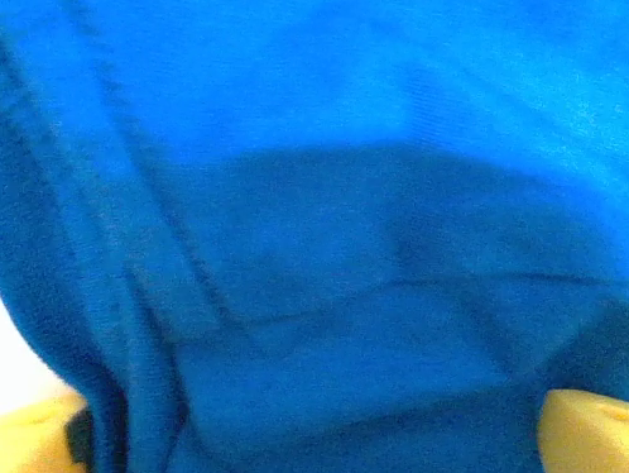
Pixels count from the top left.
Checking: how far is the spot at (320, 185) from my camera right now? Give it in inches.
3.3 inches

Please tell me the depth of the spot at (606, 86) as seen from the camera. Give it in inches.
3.5 inches

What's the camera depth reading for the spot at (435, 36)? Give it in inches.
3.3 inches

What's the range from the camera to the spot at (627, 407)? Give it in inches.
3.2 inches

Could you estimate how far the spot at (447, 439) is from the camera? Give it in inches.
3.6 inches

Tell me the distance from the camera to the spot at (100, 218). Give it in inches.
3.2 inches

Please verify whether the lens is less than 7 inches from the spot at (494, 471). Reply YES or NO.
YES

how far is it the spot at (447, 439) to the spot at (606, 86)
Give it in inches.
2.8 inches

